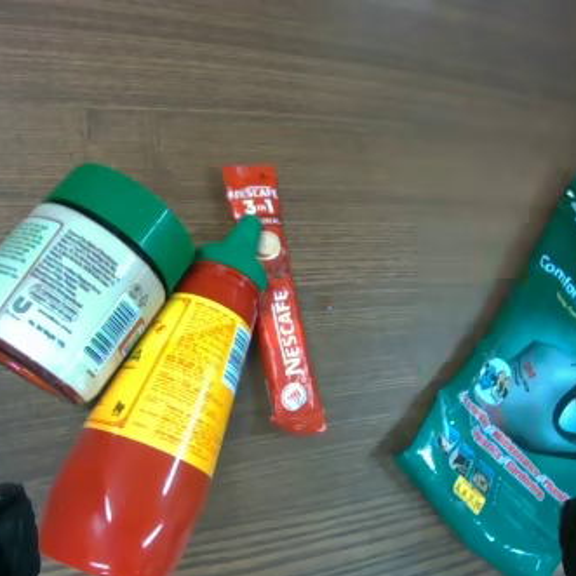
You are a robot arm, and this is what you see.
Q: robot gripper, avoid the green lid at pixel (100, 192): which vertical image direction?
A: Down.
Q: is the green lid down or up from the red sauce bottle in the frame
A: Up.
Q: Horizontally, relative to the red sauce bottle, is the red sachet left or right in the picture?
A: Right.
